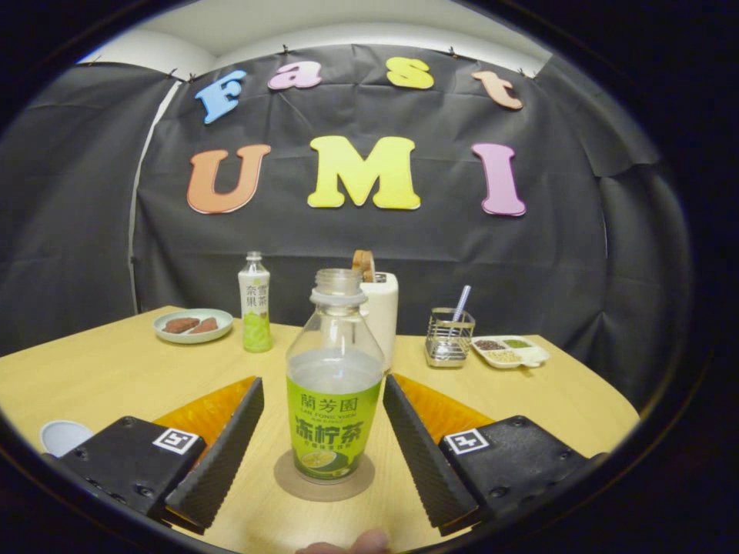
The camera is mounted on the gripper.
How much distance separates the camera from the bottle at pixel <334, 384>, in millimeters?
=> 116 mm
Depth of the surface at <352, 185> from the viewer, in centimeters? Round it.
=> 61 cm
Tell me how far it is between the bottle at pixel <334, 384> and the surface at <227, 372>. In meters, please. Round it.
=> 0.27 m
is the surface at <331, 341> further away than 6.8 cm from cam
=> Yep
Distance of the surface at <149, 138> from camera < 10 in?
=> Nope
